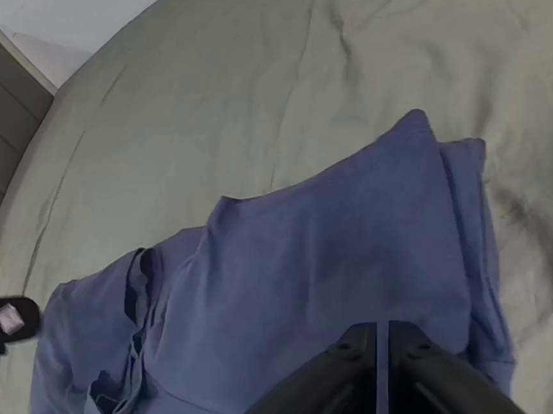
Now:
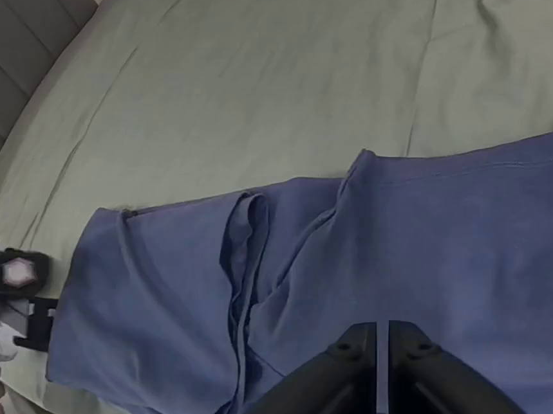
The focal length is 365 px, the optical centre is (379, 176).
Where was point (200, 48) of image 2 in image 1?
[128, 127]
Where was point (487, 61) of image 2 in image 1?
[341, 89]
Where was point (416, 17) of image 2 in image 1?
[288, 62]
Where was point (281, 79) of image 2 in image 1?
[183, 144]
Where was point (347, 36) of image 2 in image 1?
[233, 93]
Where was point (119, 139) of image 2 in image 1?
[72, 220]
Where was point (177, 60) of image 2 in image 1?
[111, 141]
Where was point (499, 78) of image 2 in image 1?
[350, 102]
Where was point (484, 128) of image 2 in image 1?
[333, 153]
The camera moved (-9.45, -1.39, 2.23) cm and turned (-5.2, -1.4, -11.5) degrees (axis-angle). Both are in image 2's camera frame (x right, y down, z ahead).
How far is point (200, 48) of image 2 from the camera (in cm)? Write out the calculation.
In image 1: (128, 127)
Lens distortion: too large to triangulate
Depth ≈ 42.2 cm
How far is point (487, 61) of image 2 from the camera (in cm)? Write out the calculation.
In image 1: (341, 89)
Lens distortion: too large to triangulate
Depth ≈ 28.1 cm
